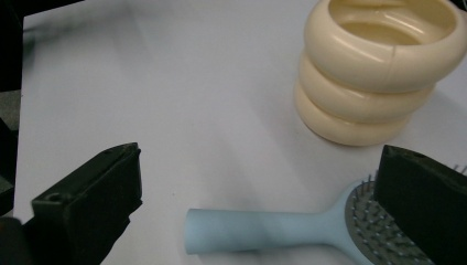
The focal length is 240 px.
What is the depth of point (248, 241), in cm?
16.6
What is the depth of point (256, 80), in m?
0.27
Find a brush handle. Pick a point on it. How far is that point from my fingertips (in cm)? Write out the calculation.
Where the fingertips would meet: at (251, 151), depth ≈ 11.2 cm
Brush handle: at (223, 231), depth ≈ 16.7 cm
Ahead = object depth - fingertip depth = 16.7 - 11.2 = 5.5 cm
Right of the fingertips ≈ -1.6 cm
Down from the fingertips ≈ 6.0 cm
Distance = √(ahead² + right² + down²) = √(5.5² + (-1.6)² + 6.0²) = 8.3 cm
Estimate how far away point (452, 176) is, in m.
0.07
